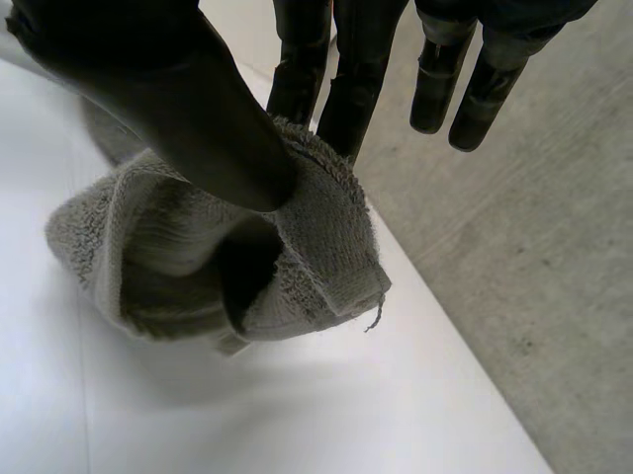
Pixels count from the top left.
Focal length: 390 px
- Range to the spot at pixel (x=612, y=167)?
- That's 518 mm.
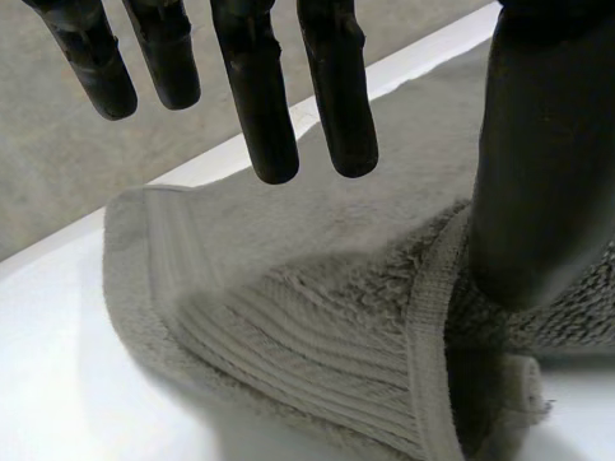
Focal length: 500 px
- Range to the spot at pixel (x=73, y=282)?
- That's 459 mm.
